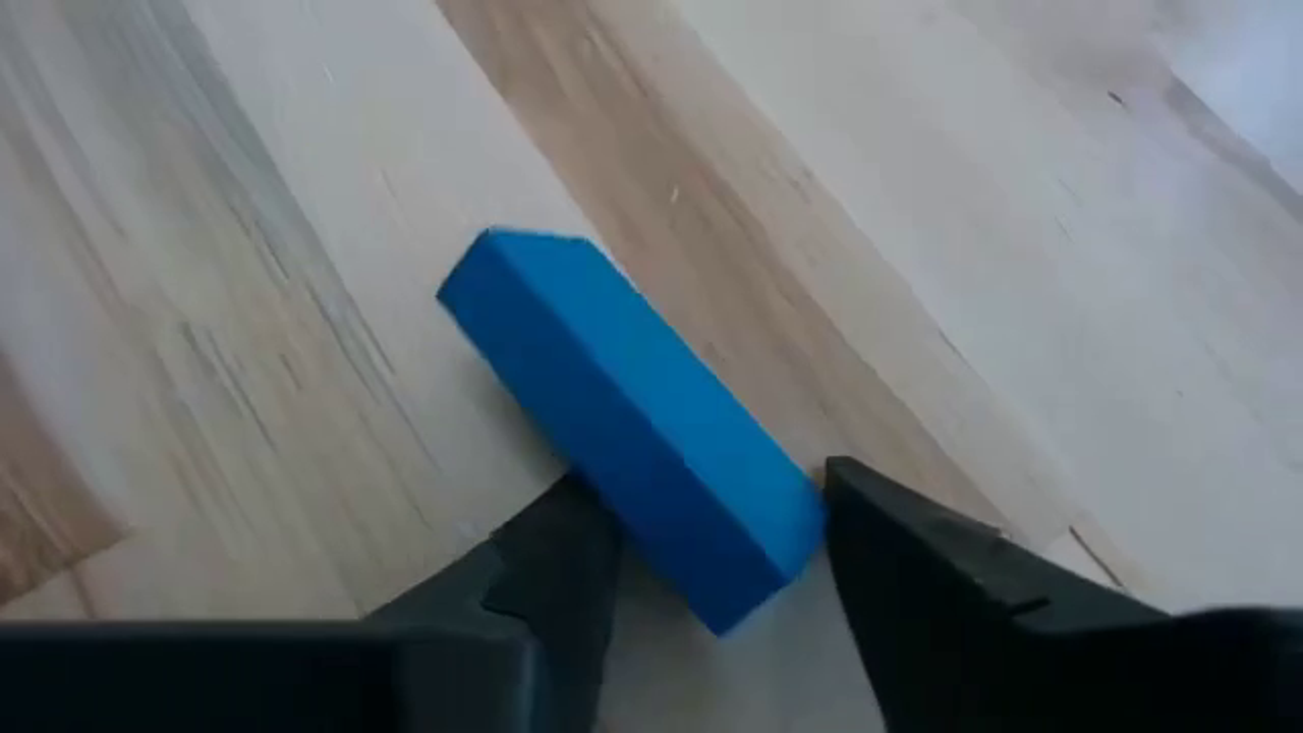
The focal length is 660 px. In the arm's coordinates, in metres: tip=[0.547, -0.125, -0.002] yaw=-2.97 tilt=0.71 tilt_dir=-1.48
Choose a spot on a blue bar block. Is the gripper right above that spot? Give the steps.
Blue bar block: at (621, 438)
Where the gripper would land: (725, 485)
Error right in the image: about -0.018 m
Error up in the image: about 0.001 m
Image right, in the arm's axes = (cos(yaw), sin(yaw)) = (cos(-2.97), sin(-2.97)) = (-0.985, -0.171)
Image up, in the arm's axes = (-sin(yaw), cos(yaw)) = (0.171, -0.985)
Move = error right * image right + error up * image up = -0.018 * (-0.985, -0.171) + 0.001 * (0.171, -0.985) = (0.018, 0.002) m
Goal = tip + move = (0.547, -0.125) + (0.018, 0.002) = (0.565, -0.123) m
Length of the move = sqrt(0.018^2 + 0.002^2) = 0.018 m
Lined up (within 0.02 m)? 0.018 < 0.02, so yes
